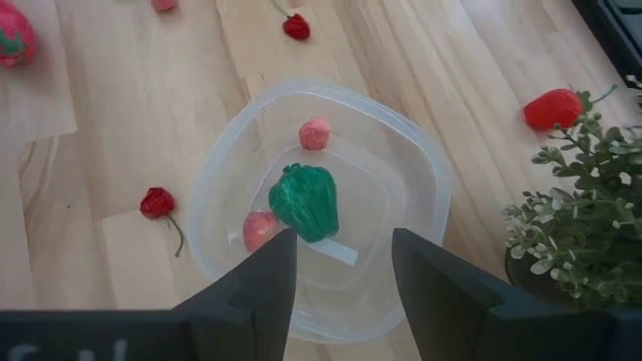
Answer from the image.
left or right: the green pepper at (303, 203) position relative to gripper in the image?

Left

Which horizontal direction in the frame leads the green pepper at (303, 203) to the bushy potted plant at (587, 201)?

Right

